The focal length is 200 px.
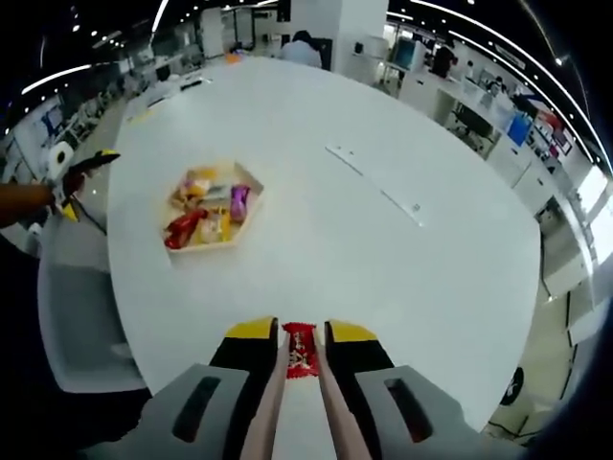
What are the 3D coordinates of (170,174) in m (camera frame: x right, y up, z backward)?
(-0.330, 0.141, -0.416)

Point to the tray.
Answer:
(206, 248)

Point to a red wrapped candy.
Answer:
(300, 351)

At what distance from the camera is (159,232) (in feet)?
1.08

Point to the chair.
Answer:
[81, 307]

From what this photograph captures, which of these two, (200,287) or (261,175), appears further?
(261,175)

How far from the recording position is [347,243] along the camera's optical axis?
13.15 inches

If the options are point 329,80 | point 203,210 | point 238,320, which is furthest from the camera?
point 329,80

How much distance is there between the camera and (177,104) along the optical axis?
2.235 feet

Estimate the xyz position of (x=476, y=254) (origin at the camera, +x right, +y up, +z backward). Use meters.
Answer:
(0.385, -0.051, -0.327)

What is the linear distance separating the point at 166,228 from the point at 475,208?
70.7 cm

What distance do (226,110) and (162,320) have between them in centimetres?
67.3

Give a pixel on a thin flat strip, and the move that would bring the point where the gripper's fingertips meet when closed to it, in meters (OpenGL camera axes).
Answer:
(374, 181), offset (0.146, 0.164, -0.288)

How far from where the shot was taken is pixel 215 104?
0.63m

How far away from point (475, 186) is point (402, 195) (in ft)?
1.06

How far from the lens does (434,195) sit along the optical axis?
0.41m

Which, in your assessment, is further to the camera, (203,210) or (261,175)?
(261,175)

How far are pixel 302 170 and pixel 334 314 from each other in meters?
0.30

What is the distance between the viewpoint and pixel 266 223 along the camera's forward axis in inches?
13.74

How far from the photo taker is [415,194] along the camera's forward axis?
40.4cm

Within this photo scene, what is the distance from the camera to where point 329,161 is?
1.459ft
